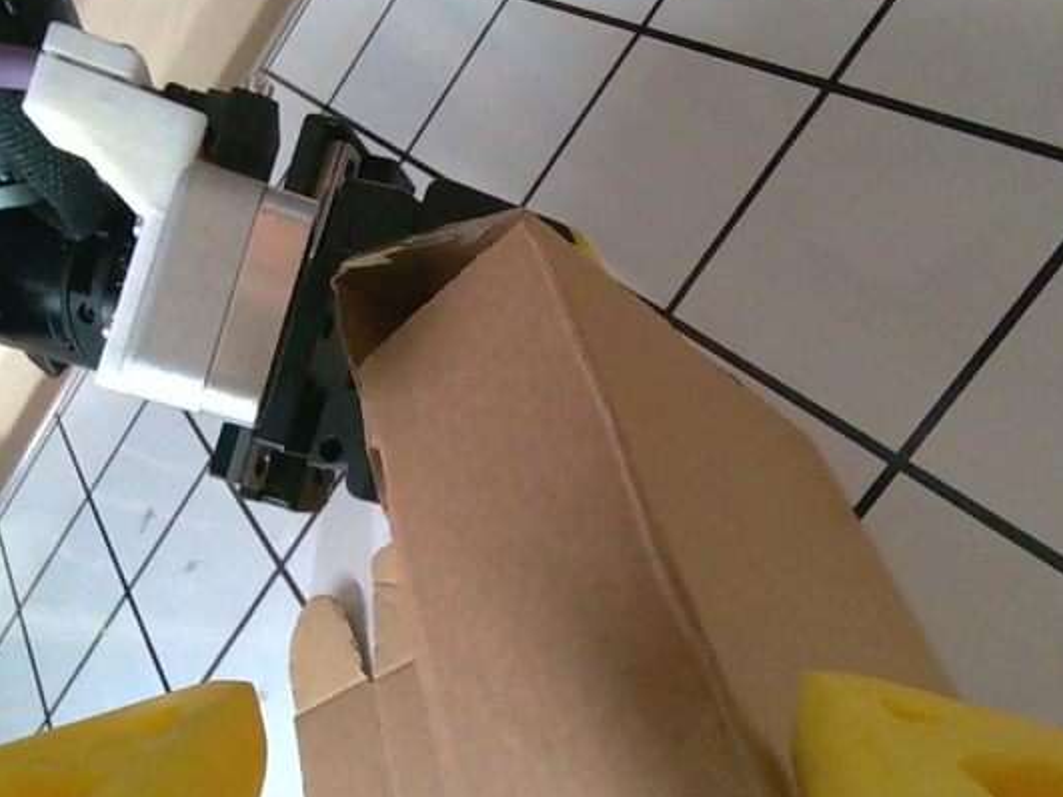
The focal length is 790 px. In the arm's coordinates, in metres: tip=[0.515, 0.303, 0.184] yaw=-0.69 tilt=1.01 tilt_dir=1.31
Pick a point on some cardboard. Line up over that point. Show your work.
Cardboard: at (625, 567)
Going straight down, the gripper lands at: (596, 725)
Error right in the picture: about 0.007 m
Error up in the picture: about 0.020 m
Picture right, in the arm's axes = (cos(yaw), sin(yaw)) = (cos(-0.69), sin(-0.69)) = (0.771, -0.637)
Picture up, in the arm's axes = (-sin(yaw), cos(yaw)) = (0.637, 0.771)
Move = error right * picture right + error up * picture up = 0.007 * (0.771, -0.637) + 0.020 * (0.637, 0.771) = (0.018, 0.011) m
Goal = tip + move = (0.515, 0.303) + (0.018, 0.011) = (0.533, 0.314) m
Distance to move = sqrt(0.018^2 + 0.011^2) = 0.021 m
Already lined up (within 0.02 m)? 0.021 >= 0.02, so no
